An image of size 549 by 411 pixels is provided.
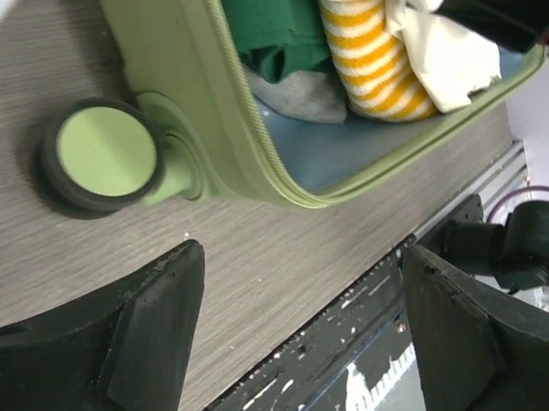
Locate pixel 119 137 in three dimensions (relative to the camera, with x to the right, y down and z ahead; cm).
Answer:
(-7.6, -3.4, 22.0)

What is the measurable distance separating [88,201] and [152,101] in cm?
6.7

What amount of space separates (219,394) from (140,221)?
139mm

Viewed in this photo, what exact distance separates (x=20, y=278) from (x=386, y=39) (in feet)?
0.84

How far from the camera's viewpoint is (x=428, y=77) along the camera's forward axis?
30.1 centimetres

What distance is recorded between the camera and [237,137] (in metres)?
0.19

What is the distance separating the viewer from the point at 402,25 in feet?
0.88

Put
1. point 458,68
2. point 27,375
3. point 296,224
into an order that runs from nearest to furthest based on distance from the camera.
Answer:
1. point 27,375
2. point 458,68
3. point 296,224

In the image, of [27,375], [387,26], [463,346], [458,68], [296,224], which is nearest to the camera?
[27,375]

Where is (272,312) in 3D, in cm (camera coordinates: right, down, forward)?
(-0.1, 8.5, 34.7)

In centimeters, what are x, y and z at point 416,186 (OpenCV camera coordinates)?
(16.2, -2.1, 48.5)

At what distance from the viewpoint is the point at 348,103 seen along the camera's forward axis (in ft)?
1.13

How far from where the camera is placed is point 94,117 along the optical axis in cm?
21.5

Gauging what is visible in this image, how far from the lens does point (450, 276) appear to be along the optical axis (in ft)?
0.34

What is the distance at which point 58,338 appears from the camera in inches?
2.75

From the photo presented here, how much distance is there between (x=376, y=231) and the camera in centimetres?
43.7

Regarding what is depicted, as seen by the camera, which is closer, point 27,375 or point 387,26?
point 27,375

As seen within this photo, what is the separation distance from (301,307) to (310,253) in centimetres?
4.6

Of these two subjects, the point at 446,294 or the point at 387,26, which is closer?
the point at 446,294

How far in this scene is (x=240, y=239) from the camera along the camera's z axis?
327 millimetres

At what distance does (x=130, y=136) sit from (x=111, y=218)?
0.214ft

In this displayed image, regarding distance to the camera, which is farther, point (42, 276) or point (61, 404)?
point (42, 276)

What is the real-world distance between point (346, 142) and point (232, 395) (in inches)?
7.96
